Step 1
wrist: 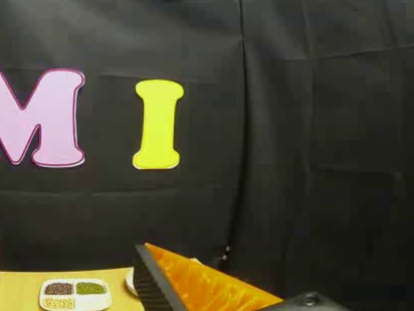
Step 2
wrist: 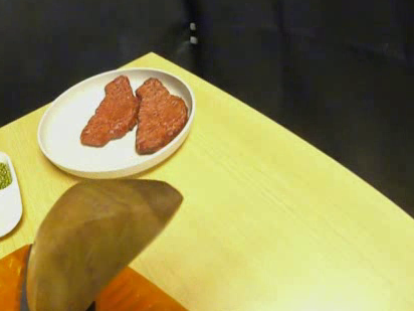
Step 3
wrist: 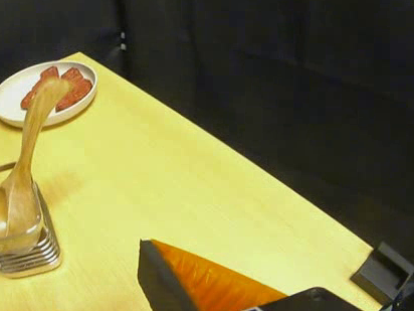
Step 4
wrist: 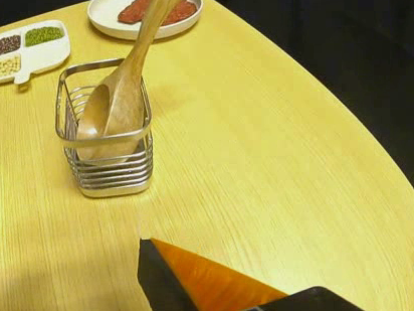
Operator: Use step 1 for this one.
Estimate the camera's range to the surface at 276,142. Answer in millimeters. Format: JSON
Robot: {"result_mm": 1141}
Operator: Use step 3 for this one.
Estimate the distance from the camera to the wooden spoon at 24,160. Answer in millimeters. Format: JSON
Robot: {"result_mm": 242}
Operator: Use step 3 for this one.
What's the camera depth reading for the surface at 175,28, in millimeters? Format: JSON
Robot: {"result_mm": 819}
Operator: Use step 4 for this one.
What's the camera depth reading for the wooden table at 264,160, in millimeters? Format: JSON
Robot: {"result_mm": 334}
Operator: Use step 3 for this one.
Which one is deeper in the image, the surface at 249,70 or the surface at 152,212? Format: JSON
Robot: {"result": "surface at 249,70"}
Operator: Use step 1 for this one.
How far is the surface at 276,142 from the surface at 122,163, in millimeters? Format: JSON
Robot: {"result_mm": 546}
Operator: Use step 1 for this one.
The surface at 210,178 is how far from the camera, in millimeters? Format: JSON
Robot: {"result_mm": 1139}
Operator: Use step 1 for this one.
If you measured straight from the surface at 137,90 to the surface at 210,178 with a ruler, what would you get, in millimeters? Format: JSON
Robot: {"result_mm": 426}
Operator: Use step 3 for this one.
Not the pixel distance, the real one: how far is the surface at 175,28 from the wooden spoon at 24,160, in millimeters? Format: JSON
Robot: {"result_mm": 703}
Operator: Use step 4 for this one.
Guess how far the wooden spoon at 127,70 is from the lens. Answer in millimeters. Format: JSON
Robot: {"result_mm": 242}
